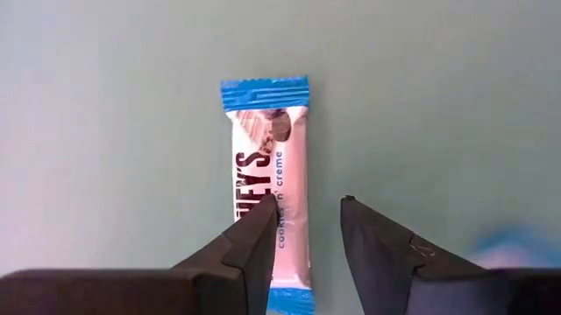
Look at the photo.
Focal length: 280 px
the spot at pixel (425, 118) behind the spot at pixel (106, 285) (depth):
6.8 centimeters
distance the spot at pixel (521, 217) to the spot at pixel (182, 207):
12.7 centimeters
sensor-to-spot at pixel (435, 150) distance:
10.4 centimeters
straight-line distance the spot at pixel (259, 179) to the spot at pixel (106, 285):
7.1 centimeters
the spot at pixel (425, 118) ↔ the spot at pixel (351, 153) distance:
3.0 centimeters
